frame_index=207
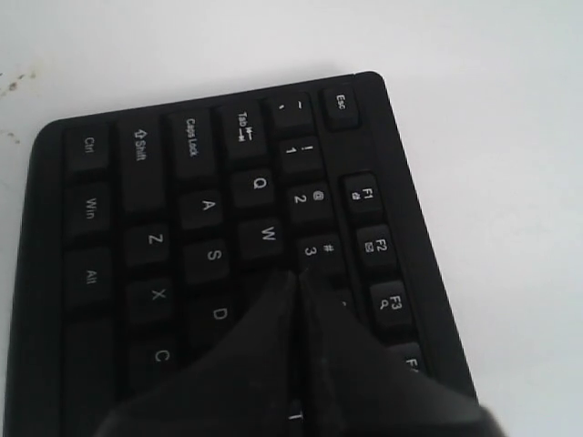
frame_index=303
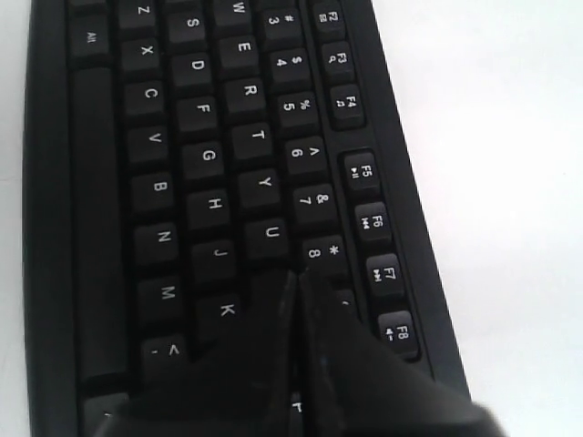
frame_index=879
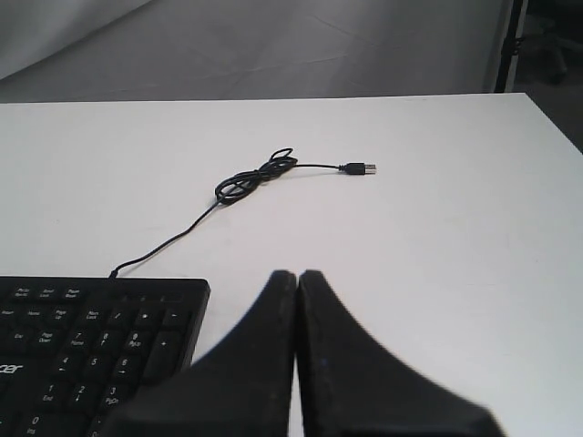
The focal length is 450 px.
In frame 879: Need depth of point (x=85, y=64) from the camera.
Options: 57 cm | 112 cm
112 cm
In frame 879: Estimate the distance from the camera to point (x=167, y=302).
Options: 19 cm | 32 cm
32 cm
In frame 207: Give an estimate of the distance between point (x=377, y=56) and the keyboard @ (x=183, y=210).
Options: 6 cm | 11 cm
11 cm
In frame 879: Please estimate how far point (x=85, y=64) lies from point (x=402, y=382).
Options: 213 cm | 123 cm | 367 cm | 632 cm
123 cm
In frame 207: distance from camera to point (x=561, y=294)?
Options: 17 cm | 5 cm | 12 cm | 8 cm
17 cm
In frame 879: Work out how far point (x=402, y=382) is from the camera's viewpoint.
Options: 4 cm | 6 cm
6 cm
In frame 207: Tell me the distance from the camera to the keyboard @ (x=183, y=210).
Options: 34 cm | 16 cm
16 cm
